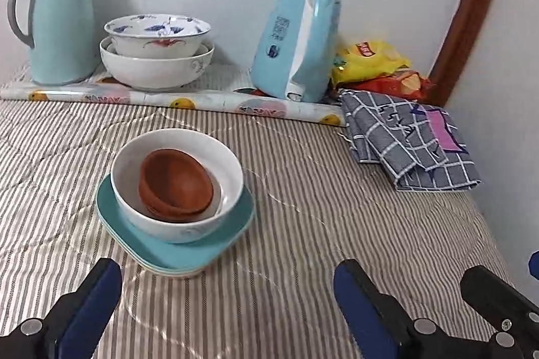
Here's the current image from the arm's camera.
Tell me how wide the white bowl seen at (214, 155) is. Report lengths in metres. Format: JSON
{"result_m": 0.120}
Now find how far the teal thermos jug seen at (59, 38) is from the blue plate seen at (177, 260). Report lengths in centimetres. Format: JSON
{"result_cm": 41.8}
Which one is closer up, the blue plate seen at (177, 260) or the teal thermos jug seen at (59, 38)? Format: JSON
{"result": "blue plate"}
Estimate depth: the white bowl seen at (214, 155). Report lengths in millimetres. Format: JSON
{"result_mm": 318}
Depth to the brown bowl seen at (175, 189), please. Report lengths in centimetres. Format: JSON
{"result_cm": 30.2}
